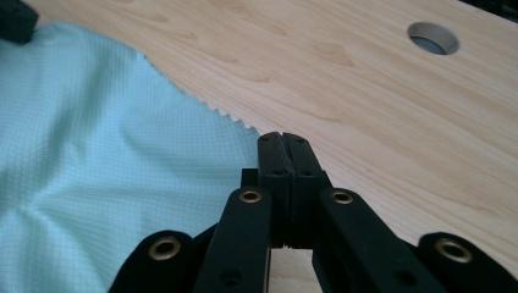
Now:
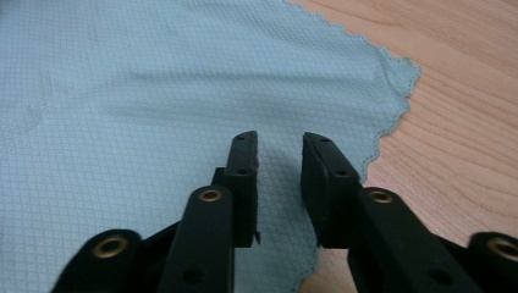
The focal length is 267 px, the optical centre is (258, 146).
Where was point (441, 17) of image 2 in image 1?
[370, 115]
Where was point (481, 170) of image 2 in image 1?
hidden
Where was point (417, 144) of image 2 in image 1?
hidden
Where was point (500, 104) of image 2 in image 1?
[407, 187]
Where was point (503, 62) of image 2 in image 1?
[412, 153]
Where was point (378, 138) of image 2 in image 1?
hidden
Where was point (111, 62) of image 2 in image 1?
[118, 146]
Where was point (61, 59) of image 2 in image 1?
[80, 141]
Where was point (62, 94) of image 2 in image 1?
[79, 170]
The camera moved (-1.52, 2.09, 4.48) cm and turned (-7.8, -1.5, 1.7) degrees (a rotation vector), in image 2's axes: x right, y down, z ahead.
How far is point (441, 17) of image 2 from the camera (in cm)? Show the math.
In image 1: (370, 115)
Lens distortion: small
Corrected for the turn = (370, 115) rotated by (7.8, 1.5, -1.7) degrees = (380, 73)
Disparity in x = 380 - 441 = -61 px
Pixels from centre = 380 - 258 = 122 px
Depth = (focal length × move right - pixels from centre × move ahead) / disparity = (267 × (-1.52) - 122 × 4.48) / (-61) = (-405.84 - 546.56) / (-61) = -952.4 / (-61) = 15.6 cm
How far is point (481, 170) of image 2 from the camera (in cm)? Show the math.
In image 1: hidden, so can't triangulate
Estimated depth ≈ 11.6 cm
